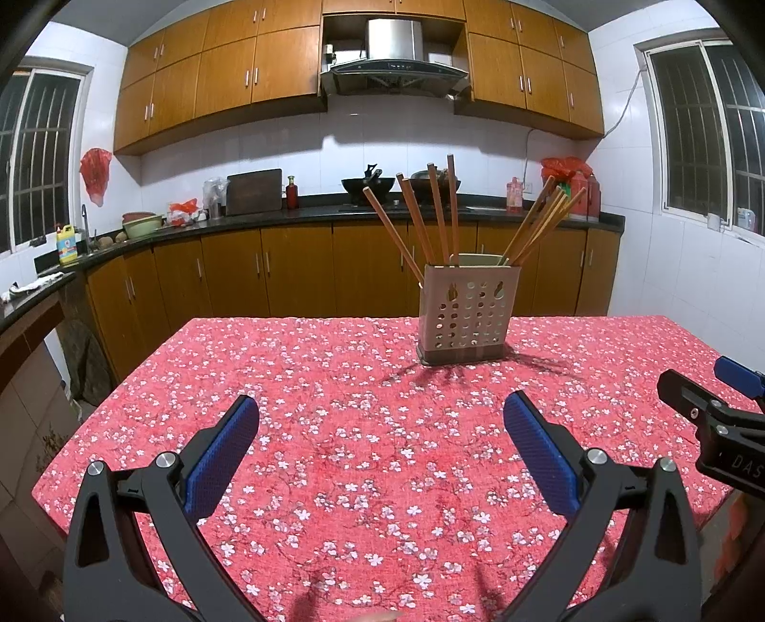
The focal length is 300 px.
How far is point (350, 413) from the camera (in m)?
0.31
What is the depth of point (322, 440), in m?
0.27
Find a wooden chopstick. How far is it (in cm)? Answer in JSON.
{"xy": [405, 182], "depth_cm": 27.5}
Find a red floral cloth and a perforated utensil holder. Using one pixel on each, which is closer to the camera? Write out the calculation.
Red floral cloth: pixel (381, 484), depth ≈ 22.5 cm
Perforated utensil holder: pixel (466, 303), depth ≈ 37.7 cm
Compare the depths: 22.5 < 37.7
Closer to the camera: red floral cloth
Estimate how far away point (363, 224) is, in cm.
142.4
